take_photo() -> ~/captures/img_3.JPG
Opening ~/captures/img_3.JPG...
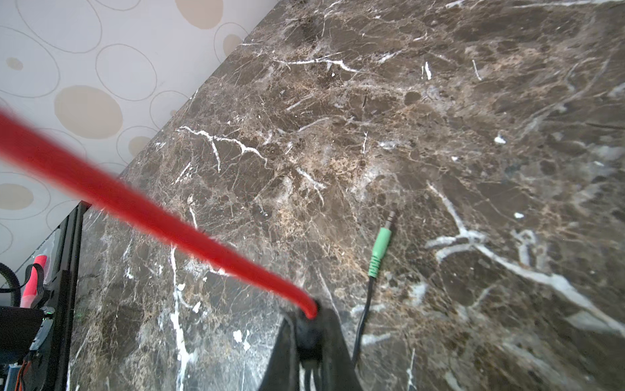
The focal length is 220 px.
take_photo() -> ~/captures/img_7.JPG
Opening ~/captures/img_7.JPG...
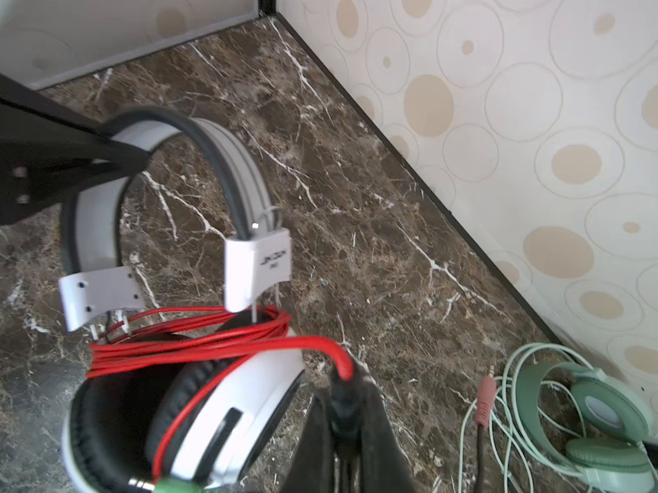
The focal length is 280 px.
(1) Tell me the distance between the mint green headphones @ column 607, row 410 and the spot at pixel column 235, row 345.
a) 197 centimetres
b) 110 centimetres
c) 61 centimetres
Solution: c) 61 centimetres
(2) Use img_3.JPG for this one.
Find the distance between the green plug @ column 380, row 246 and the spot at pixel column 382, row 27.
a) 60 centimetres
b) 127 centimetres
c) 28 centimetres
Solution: c) 28 centimetres
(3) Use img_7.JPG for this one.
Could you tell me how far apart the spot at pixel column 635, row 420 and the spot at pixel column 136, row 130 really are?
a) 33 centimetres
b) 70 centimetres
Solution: b) 70 centimetres
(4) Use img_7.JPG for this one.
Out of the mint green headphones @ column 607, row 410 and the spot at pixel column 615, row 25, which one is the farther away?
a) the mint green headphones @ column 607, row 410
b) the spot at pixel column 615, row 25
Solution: a) the mint green headphones @ column 607, row 410
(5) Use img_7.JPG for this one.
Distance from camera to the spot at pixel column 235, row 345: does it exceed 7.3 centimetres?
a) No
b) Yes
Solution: b) Yes
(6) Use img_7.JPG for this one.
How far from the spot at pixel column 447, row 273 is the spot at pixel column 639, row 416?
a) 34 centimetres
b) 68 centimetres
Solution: a) 34 centimetres
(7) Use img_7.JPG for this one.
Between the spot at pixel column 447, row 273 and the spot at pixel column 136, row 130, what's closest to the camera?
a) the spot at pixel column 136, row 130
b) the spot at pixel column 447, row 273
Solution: a) the spot at pixel column 136, row 130
